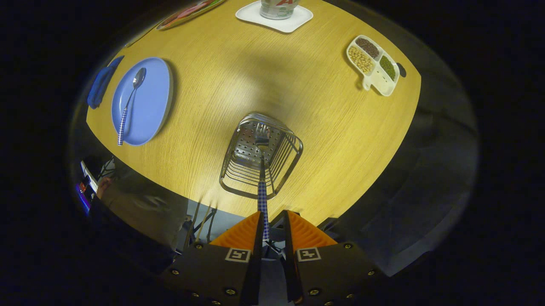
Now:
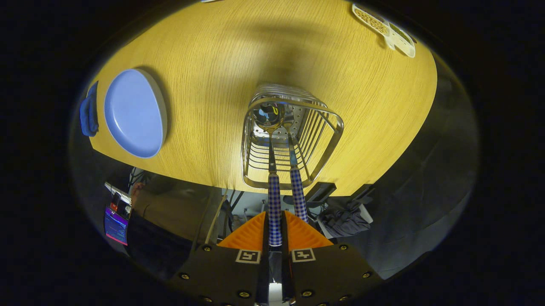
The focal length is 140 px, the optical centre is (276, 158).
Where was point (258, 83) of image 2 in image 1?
[248, 112]
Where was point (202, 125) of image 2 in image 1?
[193, 135]
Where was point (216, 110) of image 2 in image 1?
[208, 125]
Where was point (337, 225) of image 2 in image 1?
hidden
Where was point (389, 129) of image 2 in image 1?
[354, 165]
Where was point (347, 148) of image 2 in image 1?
[312, 179]
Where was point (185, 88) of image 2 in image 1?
[191, 99]
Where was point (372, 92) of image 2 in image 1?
[340, 131]
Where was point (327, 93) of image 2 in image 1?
[300, 129]
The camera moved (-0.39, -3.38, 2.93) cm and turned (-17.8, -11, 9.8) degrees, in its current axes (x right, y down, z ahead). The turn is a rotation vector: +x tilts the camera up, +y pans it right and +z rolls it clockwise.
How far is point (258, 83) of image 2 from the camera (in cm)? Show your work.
Same point in image 1: (248, 112)
Lens distortion: too large to triangulate
Depth ≈ 15.9 cm
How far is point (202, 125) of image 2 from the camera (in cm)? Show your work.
Same point in image 1: (193, 135)
Lens distortion: too large to triangulate
Depth ≈ 19.7 cm
